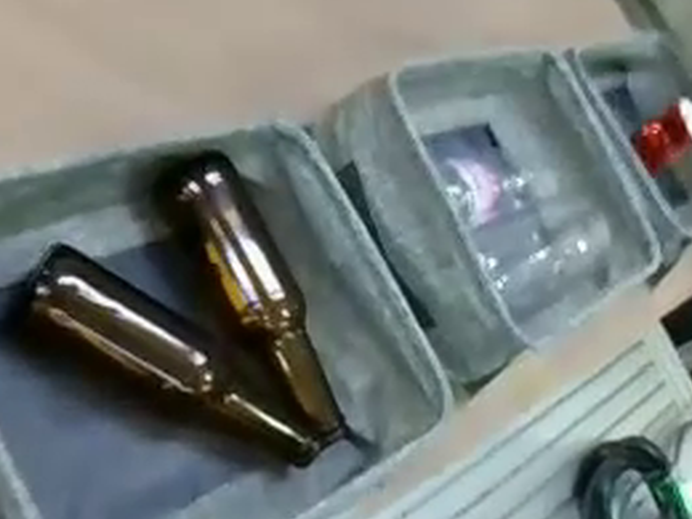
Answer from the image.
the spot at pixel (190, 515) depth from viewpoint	52 centimeters
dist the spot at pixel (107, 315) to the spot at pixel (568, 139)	51 centimeters
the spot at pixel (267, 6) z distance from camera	78 centimeters
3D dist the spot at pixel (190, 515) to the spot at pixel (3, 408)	12 centimeters
